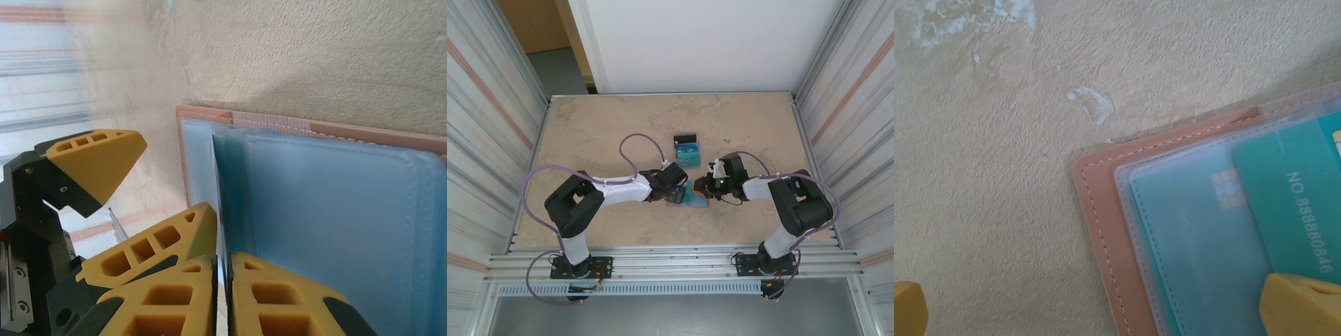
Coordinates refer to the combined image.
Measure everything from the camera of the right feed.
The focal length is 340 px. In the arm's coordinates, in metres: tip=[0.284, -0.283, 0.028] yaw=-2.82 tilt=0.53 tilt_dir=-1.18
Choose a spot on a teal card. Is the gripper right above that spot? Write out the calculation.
Teal card: at (1299, 214)
Where the gripper would land: (1090, 281)
Offset right in the image ≈ 0.058 m
Offset up in the image ≈ 0.022 m
Image right, in the arm's axes = (cos(yaw), sin(yaw)) = (cos(-2.82), sin(-2.82)) = (-0.949, -0.316)
Image up, in the arm's axes = (-sin(yaw), cos(yaw)) = (0.316, -0.949)
Move = offset right × image right + offset up × image up = 0.058 × (-0.949, -0.316) + 0.022 × (0.316, -0.949) = (-0.048, -0.039) m
Target = tip + move = (0.284, -0.283) + (-0.048, -0.039) = (0.236, -0.322) m
Length of the move = √((-0.048)² + (-0.039)²) = 0.062 m
Lined up (within 0.02 m)? 0.062 ≥ 0.02, so no
